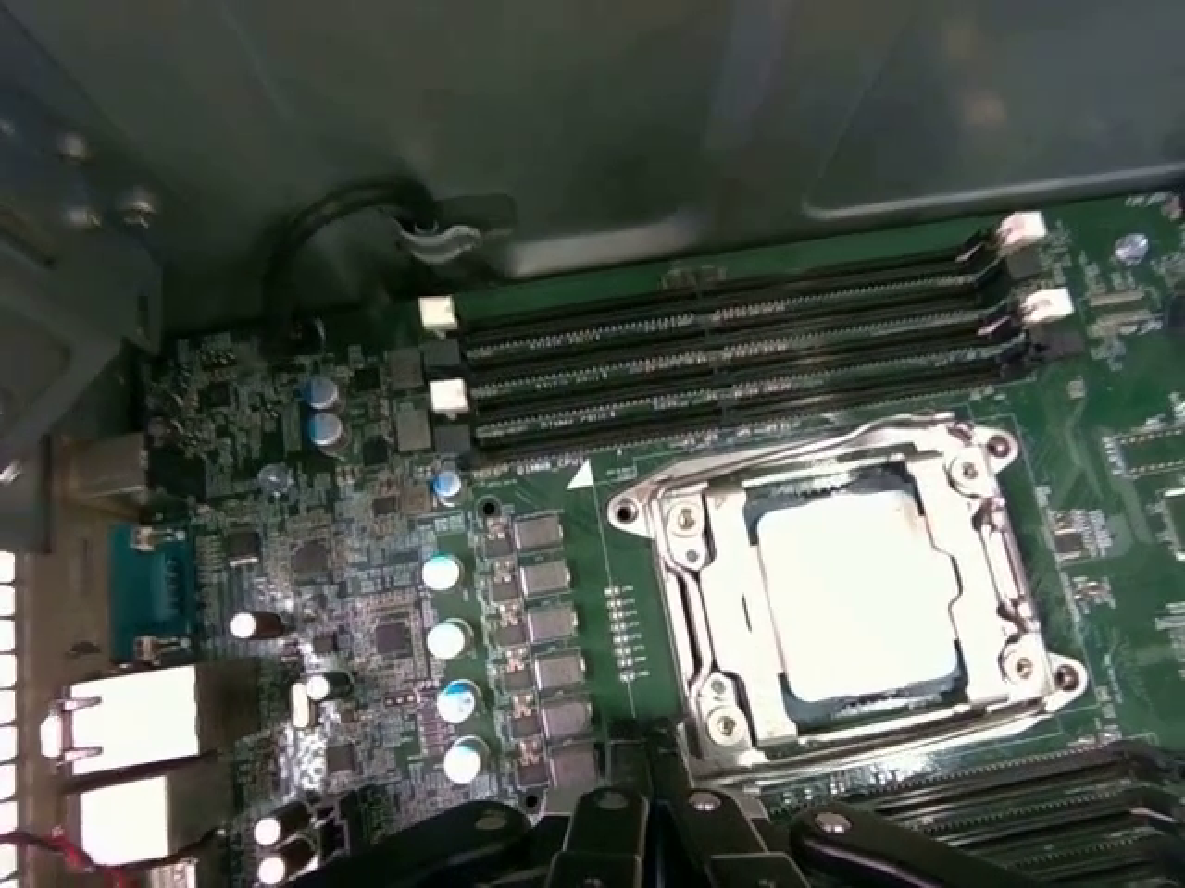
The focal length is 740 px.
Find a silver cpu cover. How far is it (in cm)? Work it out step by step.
Position in the image: (854, 615)
Opposite edges: (673, 632), (1019, 562)
Span in pixels = √((1019 − 673)² + (632 − 562)²) = 353 px
Real span ≈ 8.3 cm
Distance = focal length × real span ÷ span in pixels = 740 × 8.3 ÷ 353 = 17.4 cm
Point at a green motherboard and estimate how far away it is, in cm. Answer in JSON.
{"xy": [306, 535], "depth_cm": 17.3}
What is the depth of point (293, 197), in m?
0.14
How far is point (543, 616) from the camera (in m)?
0.16
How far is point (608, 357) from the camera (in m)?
0.18
